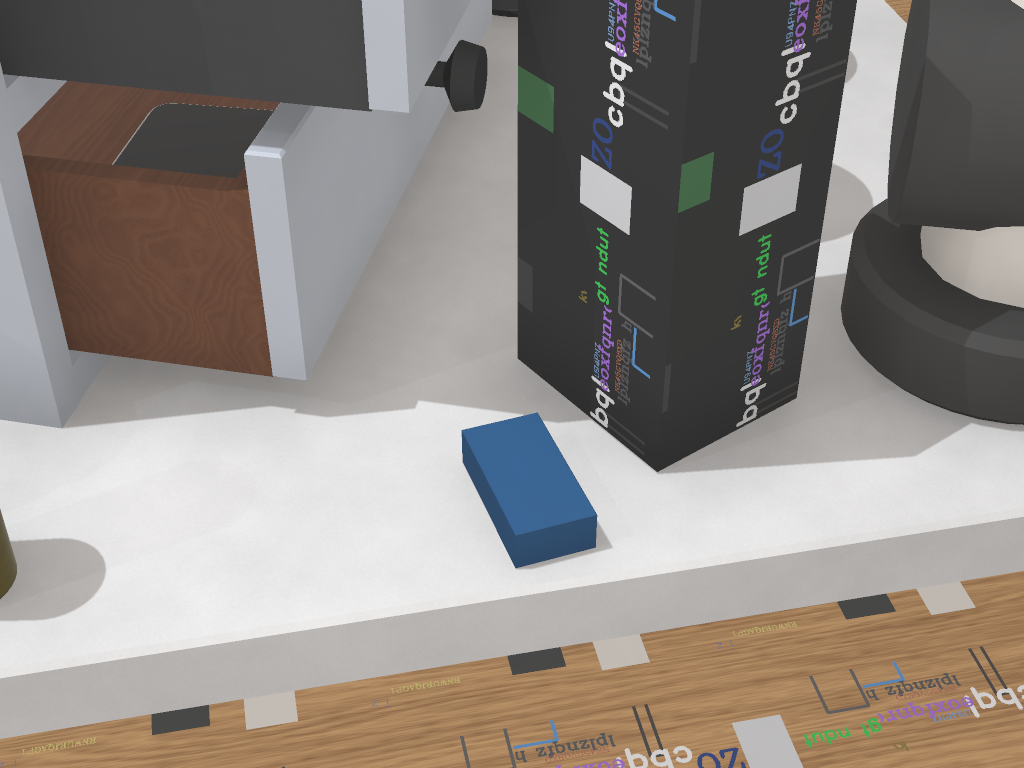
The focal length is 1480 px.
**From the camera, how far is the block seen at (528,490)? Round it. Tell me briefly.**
The depth of the block seen at (528,490) is 46 cm.

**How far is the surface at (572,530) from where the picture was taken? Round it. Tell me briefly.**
The depth at the surface at (572,530) is 45 cm.

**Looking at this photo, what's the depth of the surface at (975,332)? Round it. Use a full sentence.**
The distance between the lens and the surface at (975,332) is 49 cm.

